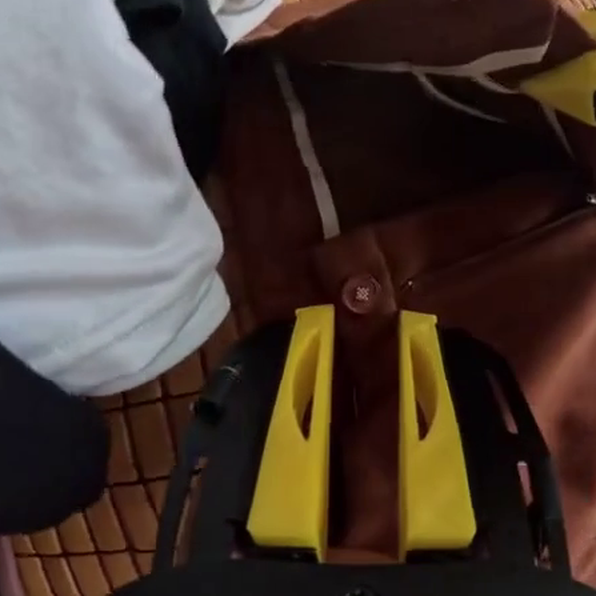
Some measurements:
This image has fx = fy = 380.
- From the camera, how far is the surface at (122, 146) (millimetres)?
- It's 89 mm away.
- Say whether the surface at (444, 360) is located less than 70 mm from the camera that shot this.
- Nope.
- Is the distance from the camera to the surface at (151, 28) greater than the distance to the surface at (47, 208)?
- Yep.
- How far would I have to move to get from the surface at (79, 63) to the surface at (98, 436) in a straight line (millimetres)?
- Straight line: 99 mm.
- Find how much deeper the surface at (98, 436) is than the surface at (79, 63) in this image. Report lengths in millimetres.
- The surface at (98, 436) is 27 mm farther back.
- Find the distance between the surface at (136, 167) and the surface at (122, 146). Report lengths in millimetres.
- The distance is about 7 mm.
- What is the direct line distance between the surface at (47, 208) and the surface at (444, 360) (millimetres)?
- roughly 111 mm
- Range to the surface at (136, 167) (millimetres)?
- That's 93 mm.
